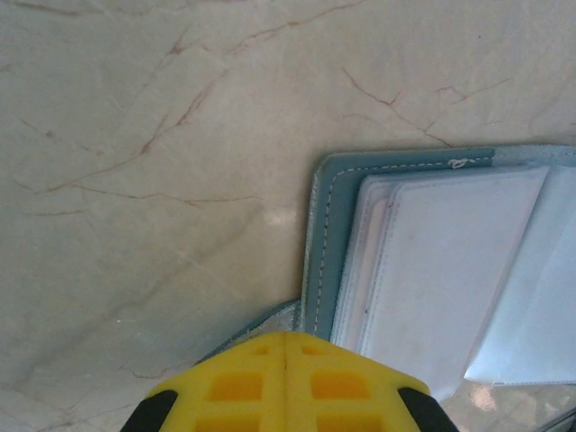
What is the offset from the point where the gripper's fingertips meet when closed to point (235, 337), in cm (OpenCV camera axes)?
(-1.4, -0.2, 0.3)

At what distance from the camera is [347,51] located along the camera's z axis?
0.074m

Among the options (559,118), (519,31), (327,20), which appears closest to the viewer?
(327,20)

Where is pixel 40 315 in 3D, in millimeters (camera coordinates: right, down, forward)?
(-49, 20, 71)

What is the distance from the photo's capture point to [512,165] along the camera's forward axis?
10.3cm

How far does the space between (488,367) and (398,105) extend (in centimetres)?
11.9

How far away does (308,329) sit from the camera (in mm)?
99

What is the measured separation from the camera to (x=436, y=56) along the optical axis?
0.083m

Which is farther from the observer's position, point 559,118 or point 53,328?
point 559,118

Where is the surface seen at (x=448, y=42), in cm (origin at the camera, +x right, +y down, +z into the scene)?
(3.9, -4.1, 8.3)

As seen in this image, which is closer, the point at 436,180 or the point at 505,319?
the point at 436,180

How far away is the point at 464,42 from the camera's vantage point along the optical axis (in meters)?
0.085

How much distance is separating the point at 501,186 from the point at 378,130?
42mm

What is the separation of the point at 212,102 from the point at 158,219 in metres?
0.026

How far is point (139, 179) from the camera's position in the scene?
0.222ft

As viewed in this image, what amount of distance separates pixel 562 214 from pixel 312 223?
0.294 feet

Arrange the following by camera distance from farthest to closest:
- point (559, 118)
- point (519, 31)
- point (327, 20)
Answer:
1. point (559, 118)
2. point (519, 31)
3. point (327, 20)

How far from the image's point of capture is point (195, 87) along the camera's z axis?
0.065 m

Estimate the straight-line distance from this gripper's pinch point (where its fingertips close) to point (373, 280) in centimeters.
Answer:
3.0

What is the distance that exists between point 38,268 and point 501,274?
130 millimetres

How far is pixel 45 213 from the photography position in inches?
2.50

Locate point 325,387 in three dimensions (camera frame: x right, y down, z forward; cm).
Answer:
(0.9, 3.5, 7.2)

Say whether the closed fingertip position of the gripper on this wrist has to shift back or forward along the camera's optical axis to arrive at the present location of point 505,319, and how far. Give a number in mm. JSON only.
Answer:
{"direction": "forward", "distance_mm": 39}

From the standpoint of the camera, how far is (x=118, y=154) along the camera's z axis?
0.064 meters

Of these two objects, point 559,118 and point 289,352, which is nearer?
point 289,352

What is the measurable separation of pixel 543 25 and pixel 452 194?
2.02 inches

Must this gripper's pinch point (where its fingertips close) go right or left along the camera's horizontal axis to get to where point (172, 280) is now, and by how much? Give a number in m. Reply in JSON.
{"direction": "left", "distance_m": 0.026}
